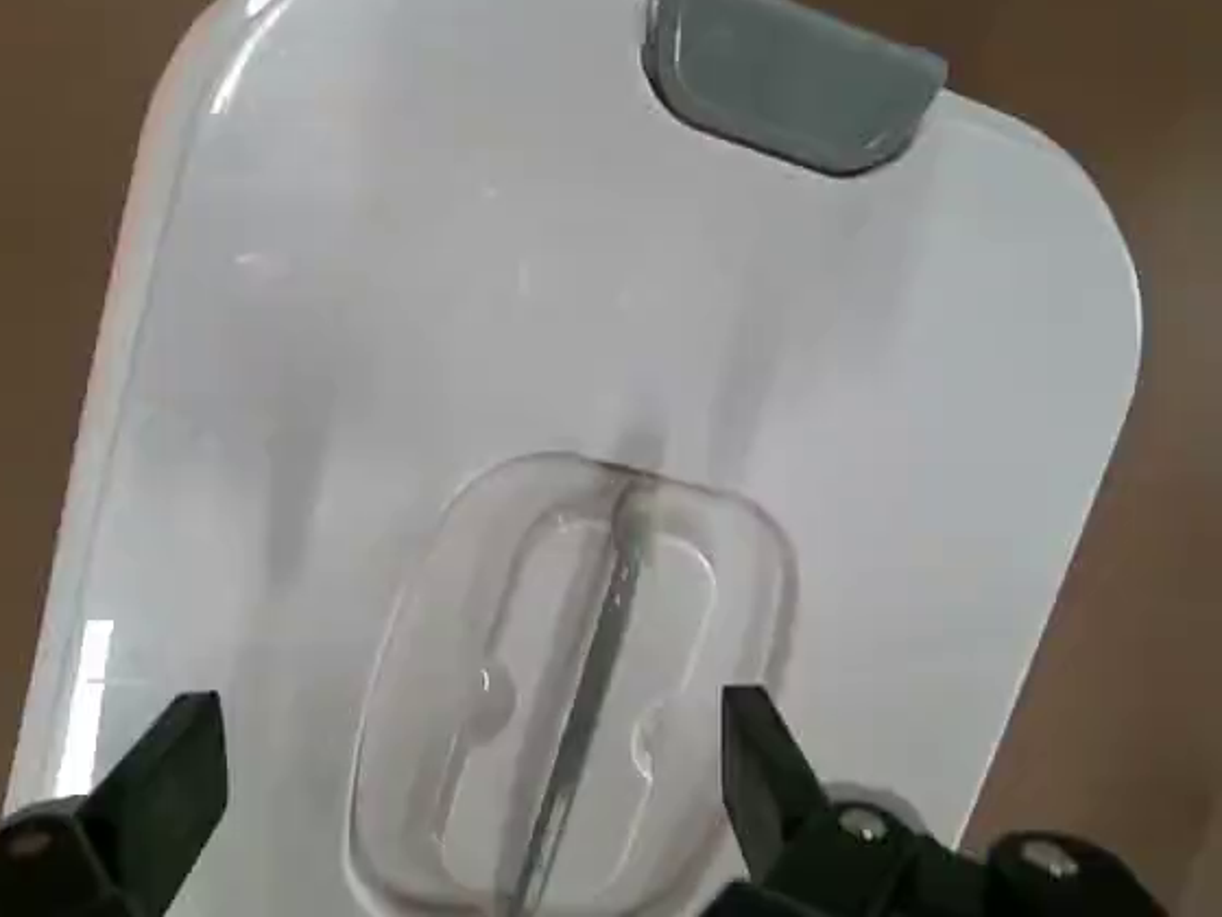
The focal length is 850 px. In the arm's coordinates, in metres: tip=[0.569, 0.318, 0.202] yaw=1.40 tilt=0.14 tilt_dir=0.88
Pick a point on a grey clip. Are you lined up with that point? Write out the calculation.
Grey clip: at (753, 66)
Going straight down, the gripper lands at: (470, 610)
Offset right in the image ≈ 0.061 m
Offset up in the image ≈ 0.117 m
Image right, in the arm's axes = (cos(yaw), sin(yaw)) = (cos(1.40), sin(1.40)) = (0.170, 0.985)
Image up, in the arm's axes = (-sin(yaw), cos(yaw)) = (-0.985, 0.170)
Move = offset right · image right + offset up · image up = 0.061 · (0.170, 0.985) + 0.117 · (-0.985, 0.170) = (-0.105, 0.080) m
Goal = tip + move = (0.569, 0.318) + (-0.105, 0.080) = (0.464, 0.398) m
Length of the move = √((-0.105)² + 0.080²) = 0.132 m
Lined up (within 0.02 m)? 0.132 ≥ 0.02, so no
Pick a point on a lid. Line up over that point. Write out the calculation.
Lid: at (487, 359)
Going straight down, the gripper lands at: (470, 610)
Offset right in the image ≈ 0.005 m
Offset up in the image ≈ 0.057 m
Image right, in the arm's axes = (cos(yaw), sin(yaw)) = (cos(1.40), sin(1.40)) = (0.170, 0.985)
Image up, in the arm's axes = (-sin(yaw), cos(yaw)) = (-0.985, 0.170)
Move = offset right · image right + offset up · image up = 0.005 · (0.170, 0.985) + 0.057 · (-0.985, 0.170) = (-0.055, 0.015) m
Goal = tip + move = (0.569, 0.318) + (-0.055, 0.015) = (0.514, 0.333) m
Length of the move = √((-0.055)² + 0.015²) = 0.057 m
Lined up before moving (within 0.02 m)? 0.057 ≥ 0.02, so no
